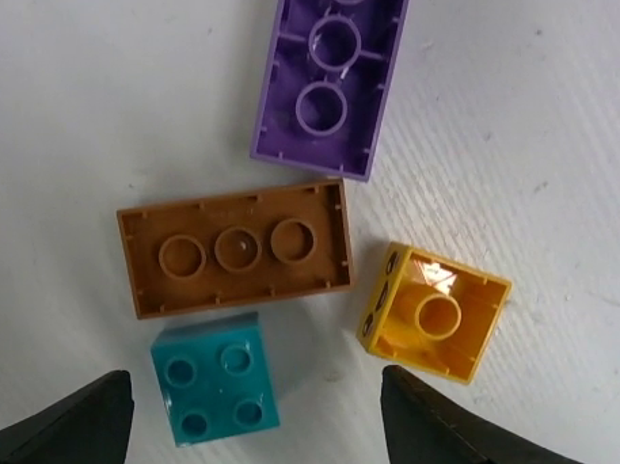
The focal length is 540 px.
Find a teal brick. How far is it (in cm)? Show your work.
Location: (210, 364)
Edge pixels: (202, 323), (225, 437)
Size in the image = √((225 - 202)² + (437 - 323)²) = 116 px
Actual size ≈ 3.4 cm
Distance = focal length × actual size / size in the image = 540 × 3.4 / 116 = 15.8 cm
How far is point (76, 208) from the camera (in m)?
0.159
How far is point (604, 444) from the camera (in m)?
0.183
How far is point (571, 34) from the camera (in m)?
0.154
